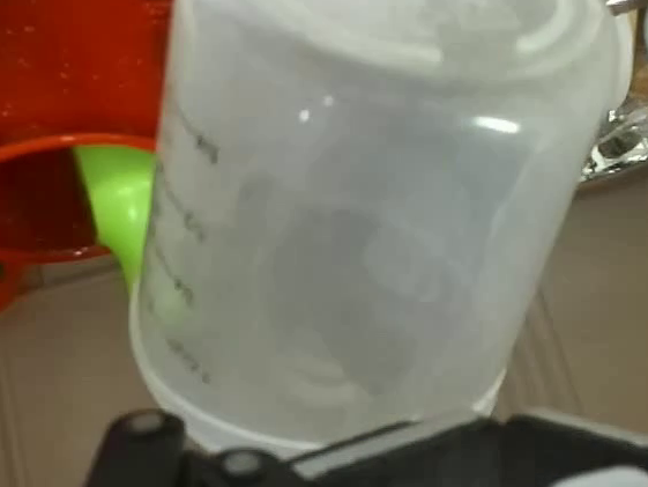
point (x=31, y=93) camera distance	25.8cm.
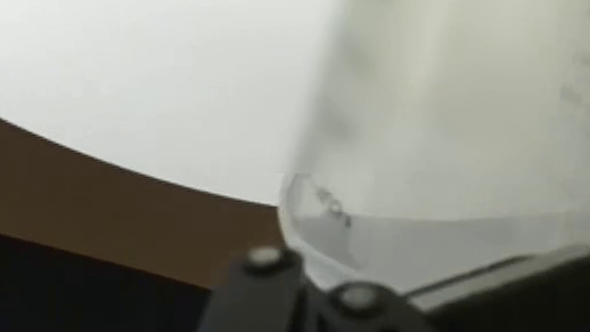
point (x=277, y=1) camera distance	47.6cm.
